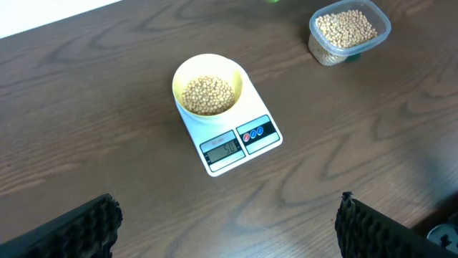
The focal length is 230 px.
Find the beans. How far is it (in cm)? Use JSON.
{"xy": [207, 94], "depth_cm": 41.8}
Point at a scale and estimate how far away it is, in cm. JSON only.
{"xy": [197, 140], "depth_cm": 41.5}
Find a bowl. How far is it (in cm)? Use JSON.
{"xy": [208, 59], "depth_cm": 40.7}
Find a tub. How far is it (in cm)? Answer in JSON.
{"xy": [384, 29], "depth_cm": 47.2}
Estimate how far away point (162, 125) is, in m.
0.445
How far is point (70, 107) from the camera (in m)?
0.448
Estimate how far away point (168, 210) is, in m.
0.391
